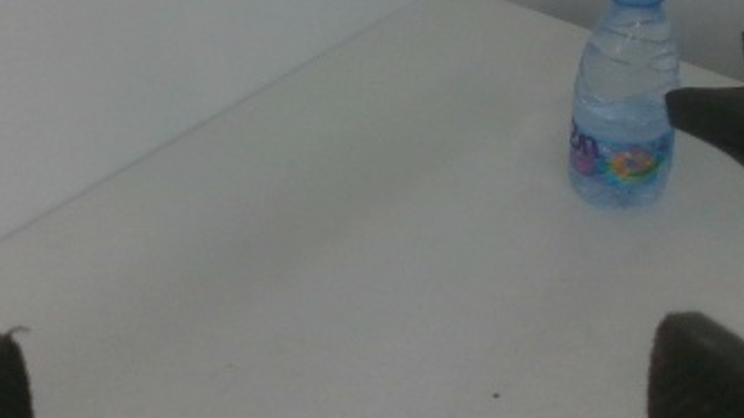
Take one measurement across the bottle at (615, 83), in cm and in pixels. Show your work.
Actual size ≈ 5.7 cm
Edge pixels: (577, 81), (673, 88)
Size in pixels = √((673 - 577)² + (88 - 81)²) = 96 px
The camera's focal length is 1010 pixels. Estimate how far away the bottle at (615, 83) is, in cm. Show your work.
Depth = focal length × actual size / size in pixels = 1010 × 5.7 / 96 = 60.0 cm
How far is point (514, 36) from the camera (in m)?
0.840
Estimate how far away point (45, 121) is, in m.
0.696
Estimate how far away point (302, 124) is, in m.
0.777
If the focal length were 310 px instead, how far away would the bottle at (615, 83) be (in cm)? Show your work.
Depth = focal length × actual size / size in pixels = 310 × 5.7 / 96 = 18.4 cm
